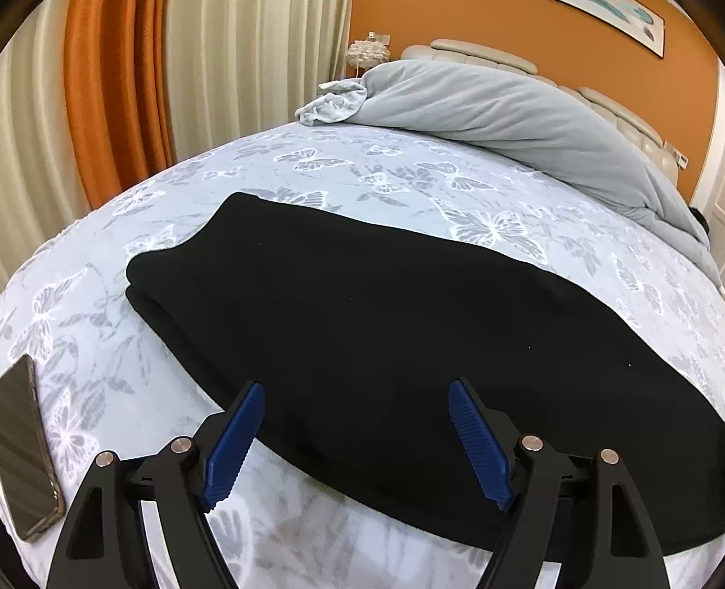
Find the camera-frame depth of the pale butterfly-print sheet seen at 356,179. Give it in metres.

0.406 m

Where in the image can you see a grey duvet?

523,112

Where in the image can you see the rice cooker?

not found

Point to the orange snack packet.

not in this picture

